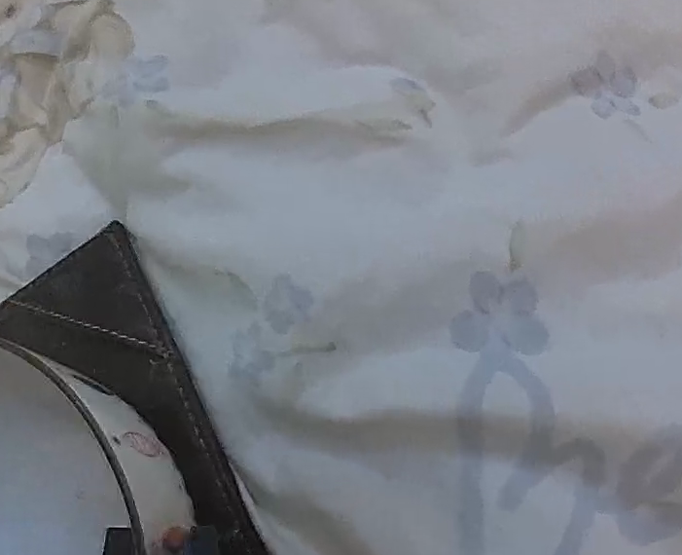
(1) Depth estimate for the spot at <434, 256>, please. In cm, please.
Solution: 14.2 centimeters.
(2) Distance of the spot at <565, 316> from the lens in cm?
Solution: 13.1 centimeters.
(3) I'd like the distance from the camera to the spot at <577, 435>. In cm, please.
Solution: 12.2 centimeters.
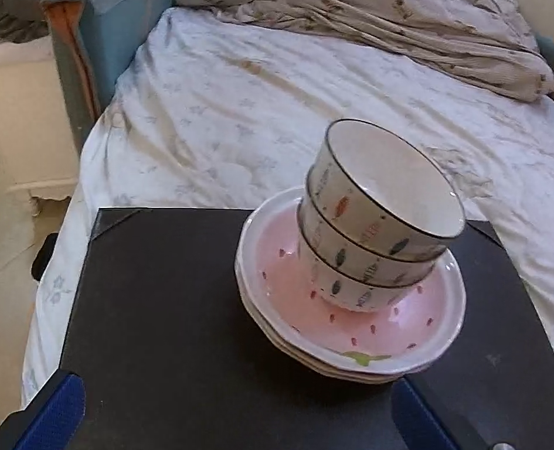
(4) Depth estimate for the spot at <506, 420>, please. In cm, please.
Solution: 23.9 centimeters.
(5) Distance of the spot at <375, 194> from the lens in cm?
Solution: 19.7 centimeters.
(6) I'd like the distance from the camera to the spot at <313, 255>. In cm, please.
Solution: 24.1 centimeters.
